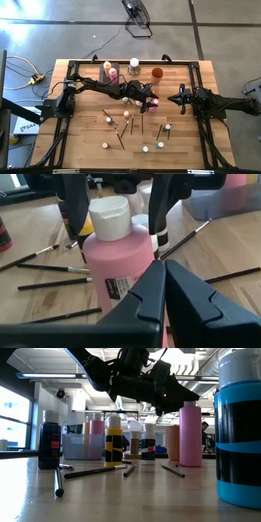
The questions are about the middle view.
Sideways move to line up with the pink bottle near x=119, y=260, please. Left by 2.7cm
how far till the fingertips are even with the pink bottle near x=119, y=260 4.9cm
